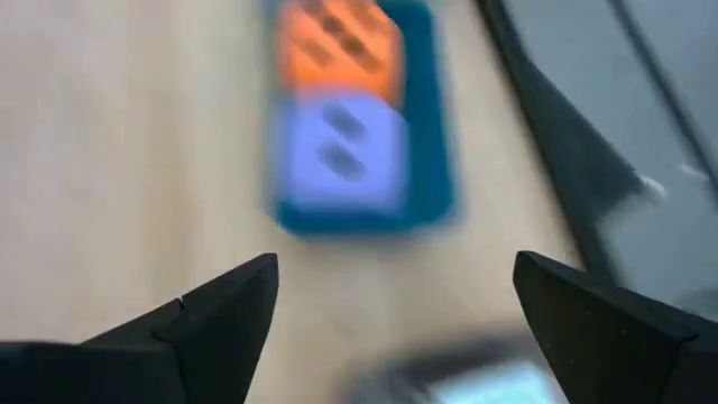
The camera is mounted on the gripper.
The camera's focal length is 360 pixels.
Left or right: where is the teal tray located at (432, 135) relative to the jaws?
right
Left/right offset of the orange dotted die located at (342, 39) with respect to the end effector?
left: 23 mm
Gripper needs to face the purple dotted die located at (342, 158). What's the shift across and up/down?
left: 22 mm, up: 2 mm
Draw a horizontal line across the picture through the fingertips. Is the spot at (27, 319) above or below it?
below
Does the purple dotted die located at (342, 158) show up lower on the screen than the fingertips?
no
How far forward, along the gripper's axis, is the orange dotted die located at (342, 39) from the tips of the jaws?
around 182 mm
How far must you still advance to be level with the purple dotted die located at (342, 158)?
around 128 mm
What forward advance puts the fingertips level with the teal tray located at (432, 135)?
around 162 mm
